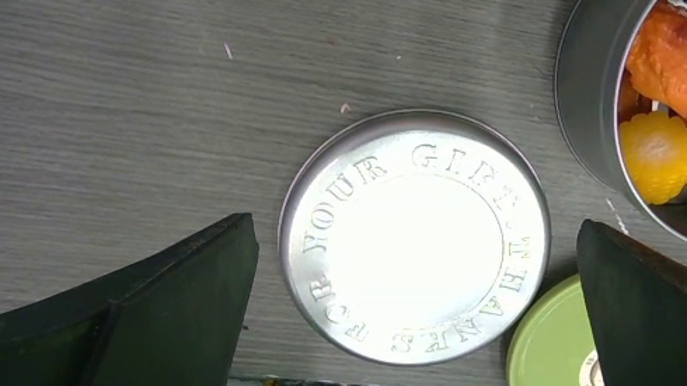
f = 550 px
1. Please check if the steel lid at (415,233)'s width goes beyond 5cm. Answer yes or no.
yes
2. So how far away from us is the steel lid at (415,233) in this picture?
approx. 26.1cm
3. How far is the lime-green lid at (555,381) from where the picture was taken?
approx. 29.8cm
